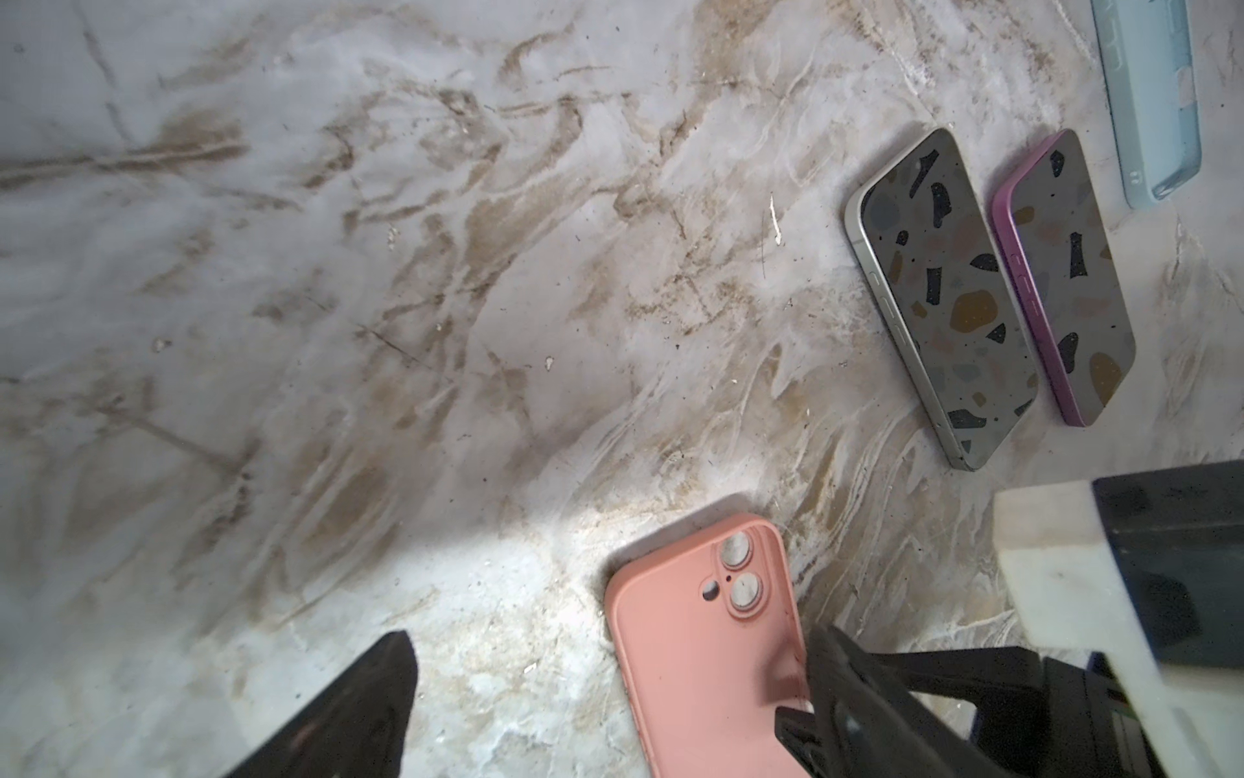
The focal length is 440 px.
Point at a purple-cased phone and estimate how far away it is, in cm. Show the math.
Pixel: (1047, 217)
Endpoints: (1029, 155), (1101, 411)
Apparent span = sqrt((1101 - 1029)**2 + (411 - 155)**2) = 266 px
Actual span ~ 14.6 cm
Depth = focal length * actual span / apparent span = 440 * 14.6 / 266 = 24.2 cm
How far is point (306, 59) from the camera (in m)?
0.123
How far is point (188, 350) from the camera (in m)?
0.117
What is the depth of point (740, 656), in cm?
18.1
